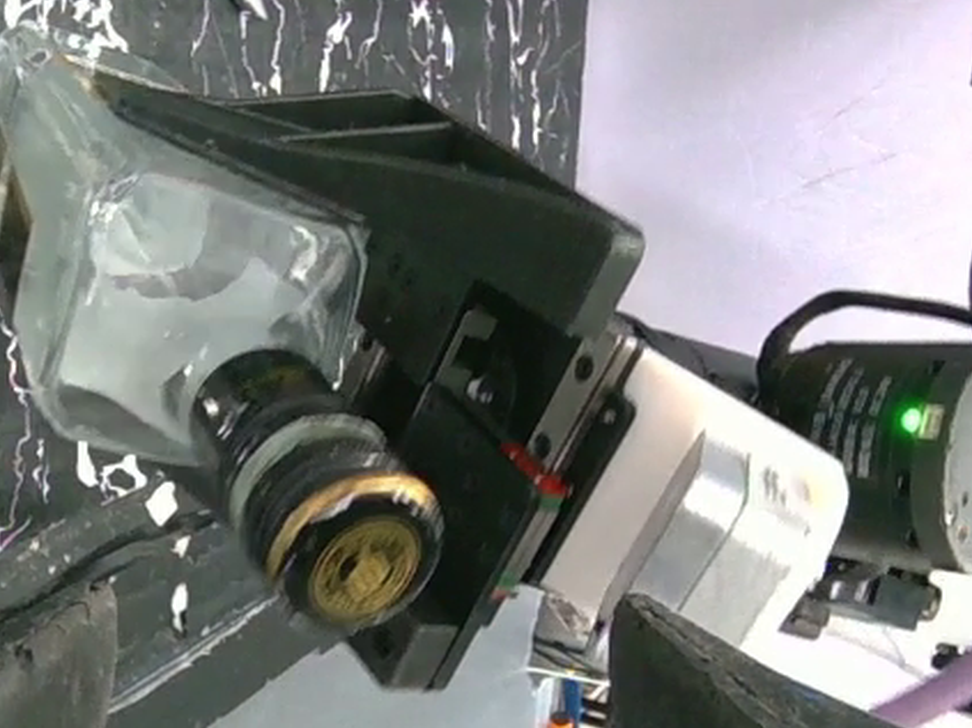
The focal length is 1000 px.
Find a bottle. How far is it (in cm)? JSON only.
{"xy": [178, 274], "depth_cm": 20.6}
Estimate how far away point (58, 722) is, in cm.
12.0
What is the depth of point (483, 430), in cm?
23.3
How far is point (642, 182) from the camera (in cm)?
81.1
